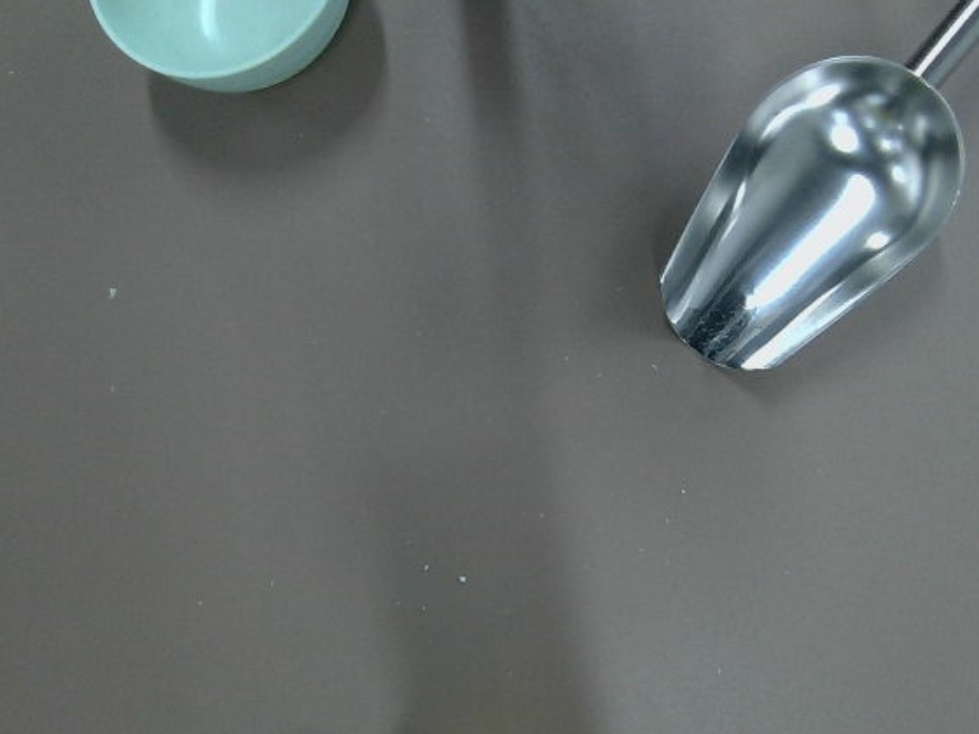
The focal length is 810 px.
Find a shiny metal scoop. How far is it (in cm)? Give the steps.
Position in the image: (815, 207)
Opposite edges: (778, 86), (925, 247)
Apparent size = sqrt((925 - 778)**2 + (247 - 86)**2) = 218 px
Actual size ~ 9.8 cm
Distance = focal length * actual size / apparent size = 810 * 9.8 / 218 = 36.4 cm
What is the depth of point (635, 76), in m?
0.41
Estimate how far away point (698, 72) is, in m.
0.41
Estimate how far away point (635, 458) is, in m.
0.40
